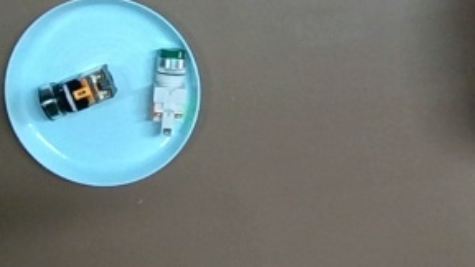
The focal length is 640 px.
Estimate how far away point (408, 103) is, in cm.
64.2
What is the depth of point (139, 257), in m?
0.656
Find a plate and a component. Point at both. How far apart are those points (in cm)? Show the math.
Plate: at (108, 144), depth ≈ 63.1 cm
Component: at (75, 94), depth ≈ 59.1 cm
Gap in the image plane ≈ 5.6 cm
Depth gap = 63.1 − 59.1 = 4.0 cm
Straight-line distance = √(gap in the image plane² + depth gap²) = √(5.6² + 4.0²) = 6.9 cm
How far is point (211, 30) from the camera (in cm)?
62.1
